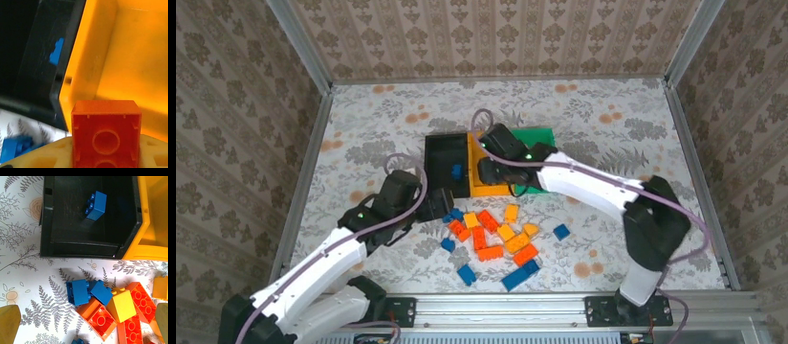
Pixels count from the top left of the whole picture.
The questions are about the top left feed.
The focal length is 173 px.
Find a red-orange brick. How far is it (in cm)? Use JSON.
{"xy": [106, 140], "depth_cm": 7.5}
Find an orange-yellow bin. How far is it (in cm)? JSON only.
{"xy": [150, 65], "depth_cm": 20.8}
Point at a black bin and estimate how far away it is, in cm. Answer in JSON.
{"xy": [13, 39], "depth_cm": 22.5}
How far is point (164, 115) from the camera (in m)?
0.198
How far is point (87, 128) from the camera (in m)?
0.072
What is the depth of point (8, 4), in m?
0.205
